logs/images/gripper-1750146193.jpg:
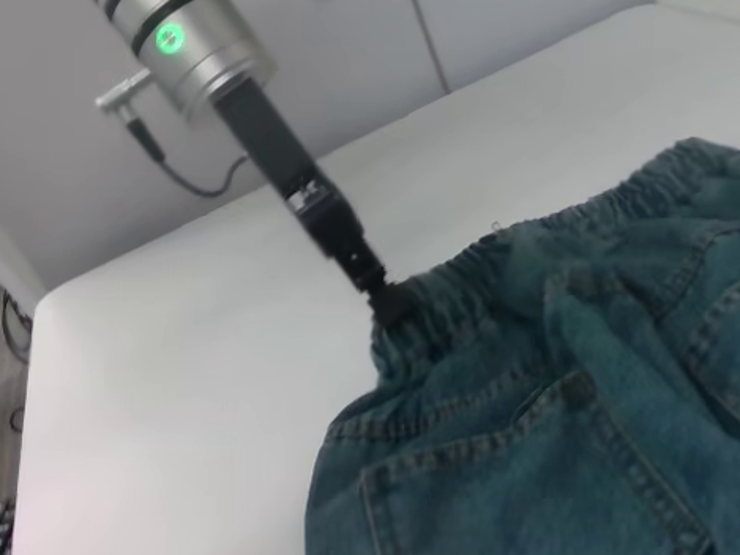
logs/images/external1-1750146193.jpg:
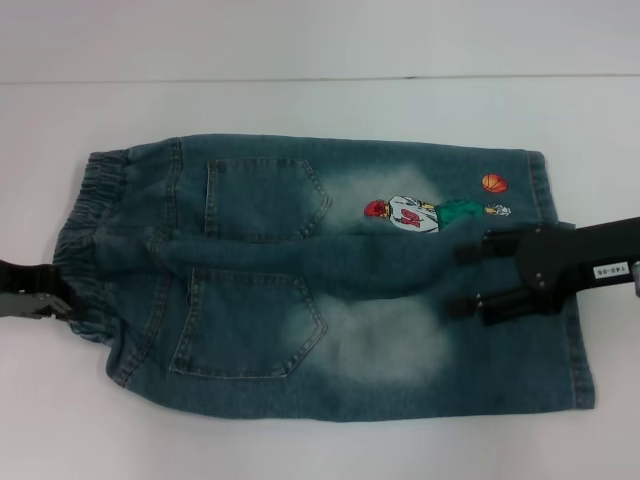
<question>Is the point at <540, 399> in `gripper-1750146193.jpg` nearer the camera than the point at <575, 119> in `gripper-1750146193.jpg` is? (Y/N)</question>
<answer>Y</answer>
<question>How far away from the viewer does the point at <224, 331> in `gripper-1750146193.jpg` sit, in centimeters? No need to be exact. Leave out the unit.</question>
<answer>65</answer>
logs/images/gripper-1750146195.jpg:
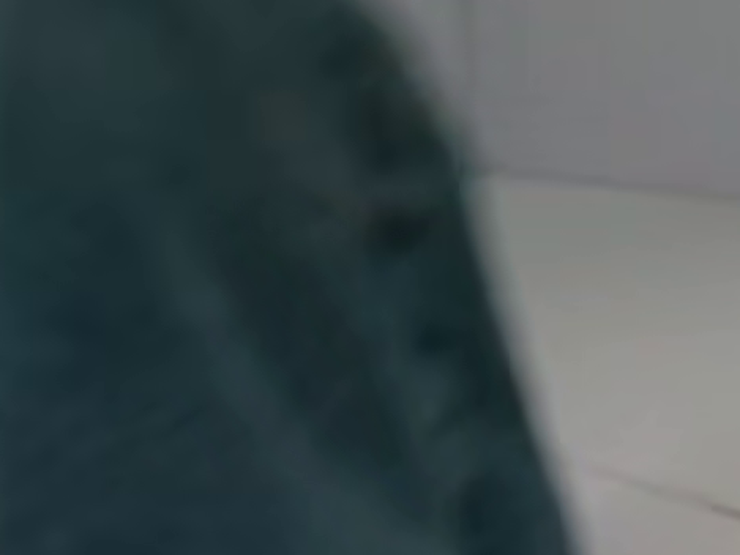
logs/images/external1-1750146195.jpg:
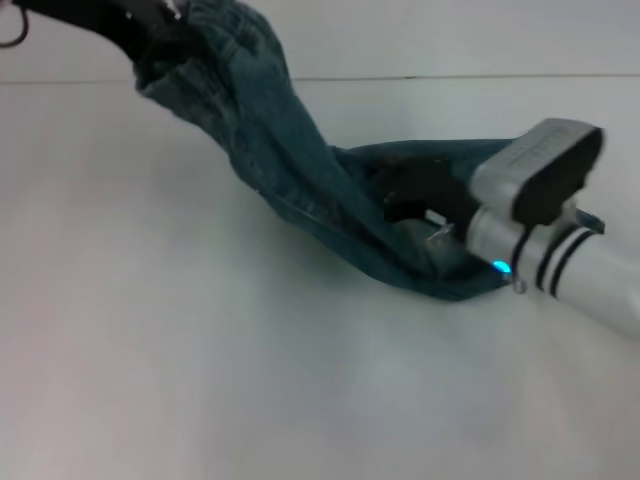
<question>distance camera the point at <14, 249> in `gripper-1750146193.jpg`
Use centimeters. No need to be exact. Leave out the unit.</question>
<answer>85</answer>
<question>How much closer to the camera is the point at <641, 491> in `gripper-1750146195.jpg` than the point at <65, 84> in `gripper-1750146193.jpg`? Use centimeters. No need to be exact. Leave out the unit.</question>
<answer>35</answer>
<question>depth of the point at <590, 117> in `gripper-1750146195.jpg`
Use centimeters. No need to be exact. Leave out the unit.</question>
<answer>96</answer>
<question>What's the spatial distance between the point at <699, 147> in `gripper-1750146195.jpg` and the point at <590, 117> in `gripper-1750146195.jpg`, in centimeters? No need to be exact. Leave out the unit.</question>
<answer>12</answer>
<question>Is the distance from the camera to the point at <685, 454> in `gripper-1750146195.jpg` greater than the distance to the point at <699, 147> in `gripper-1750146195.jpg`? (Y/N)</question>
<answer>N</answer>
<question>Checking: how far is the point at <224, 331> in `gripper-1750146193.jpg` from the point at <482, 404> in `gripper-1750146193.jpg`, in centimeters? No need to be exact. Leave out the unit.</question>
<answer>25</answer>
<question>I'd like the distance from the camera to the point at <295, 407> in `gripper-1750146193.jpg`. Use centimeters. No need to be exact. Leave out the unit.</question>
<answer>54</answer>
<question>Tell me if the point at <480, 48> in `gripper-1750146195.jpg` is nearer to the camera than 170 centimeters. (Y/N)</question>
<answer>Y</answer>
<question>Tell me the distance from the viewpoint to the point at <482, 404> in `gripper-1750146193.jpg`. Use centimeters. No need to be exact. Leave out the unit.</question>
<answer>46</answer>
